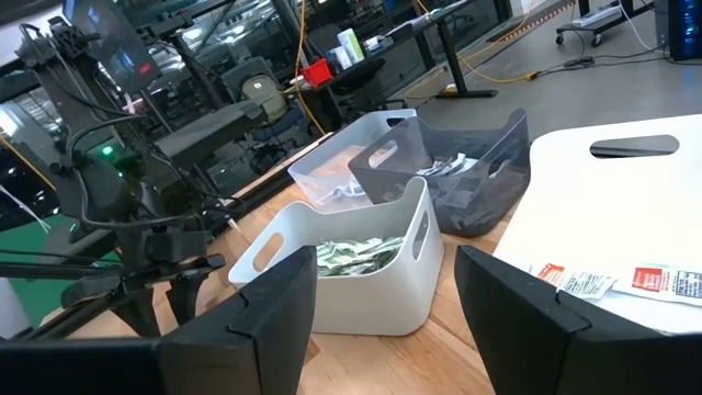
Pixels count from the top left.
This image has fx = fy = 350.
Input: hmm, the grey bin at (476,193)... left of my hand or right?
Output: right
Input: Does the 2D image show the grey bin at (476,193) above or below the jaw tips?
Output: above
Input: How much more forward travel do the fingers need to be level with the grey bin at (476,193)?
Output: about 24.0 cm
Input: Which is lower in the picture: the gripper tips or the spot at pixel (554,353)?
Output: the spot at pixel (554,353)
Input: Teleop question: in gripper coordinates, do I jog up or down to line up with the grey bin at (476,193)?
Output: down
